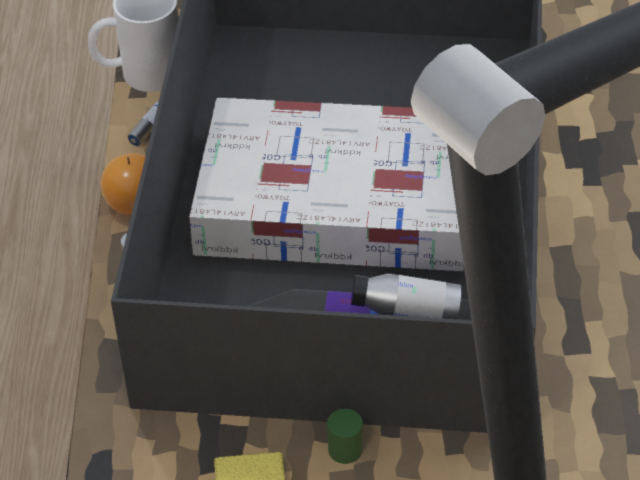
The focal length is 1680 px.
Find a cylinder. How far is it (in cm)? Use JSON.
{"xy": [345, 436], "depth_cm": 163.4}
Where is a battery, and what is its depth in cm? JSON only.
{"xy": [143, 127], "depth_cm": 197.1}
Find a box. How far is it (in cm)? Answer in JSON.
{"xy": [325, 186], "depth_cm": 182.7}
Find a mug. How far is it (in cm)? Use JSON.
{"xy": [140, 40], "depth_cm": 197.7}
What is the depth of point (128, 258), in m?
1.644
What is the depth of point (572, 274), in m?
1.825
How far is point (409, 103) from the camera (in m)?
2.008
